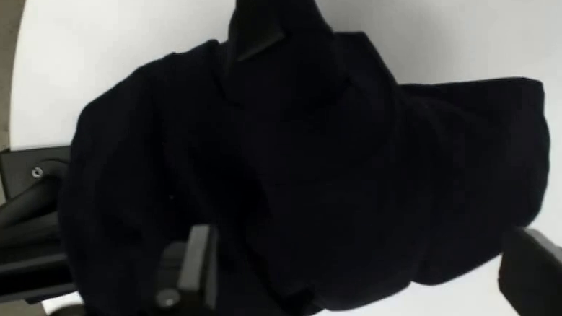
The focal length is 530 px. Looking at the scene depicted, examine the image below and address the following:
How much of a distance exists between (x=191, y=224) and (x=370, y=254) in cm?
7.2

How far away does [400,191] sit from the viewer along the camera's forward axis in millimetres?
193

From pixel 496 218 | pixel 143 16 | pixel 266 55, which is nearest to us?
pixel 266 55

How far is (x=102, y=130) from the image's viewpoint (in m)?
0.26

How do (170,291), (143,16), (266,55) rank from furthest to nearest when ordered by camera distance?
1. (143,16)
2. (266,55)
3. (170,291)

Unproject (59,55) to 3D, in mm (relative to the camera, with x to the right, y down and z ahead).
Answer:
(-191, -88, 454)

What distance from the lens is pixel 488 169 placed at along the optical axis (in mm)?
212

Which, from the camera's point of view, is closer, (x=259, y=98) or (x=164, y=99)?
(x=259, y=98)

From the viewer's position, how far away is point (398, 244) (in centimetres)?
19.4

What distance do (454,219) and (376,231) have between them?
0.04 metres

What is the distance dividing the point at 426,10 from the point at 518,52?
84 millimetres

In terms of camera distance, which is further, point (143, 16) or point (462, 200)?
point (143, 16)

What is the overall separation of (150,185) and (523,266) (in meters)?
0.14

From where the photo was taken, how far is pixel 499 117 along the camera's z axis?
22.5 centimetres

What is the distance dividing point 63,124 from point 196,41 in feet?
0.46

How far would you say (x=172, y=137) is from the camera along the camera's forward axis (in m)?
0.23

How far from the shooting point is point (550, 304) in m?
0.14

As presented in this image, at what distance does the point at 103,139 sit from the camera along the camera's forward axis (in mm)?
250

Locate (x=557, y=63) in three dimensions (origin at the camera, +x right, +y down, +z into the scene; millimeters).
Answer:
(228, -78, 453)

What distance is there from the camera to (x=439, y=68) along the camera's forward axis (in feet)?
1.49

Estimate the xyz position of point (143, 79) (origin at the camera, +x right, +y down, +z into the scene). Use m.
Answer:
(-0.069, -0.040, 0.267)

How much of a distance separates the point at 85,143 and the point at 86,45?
0.732 ft

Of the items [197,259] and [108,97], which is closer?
[197,259]
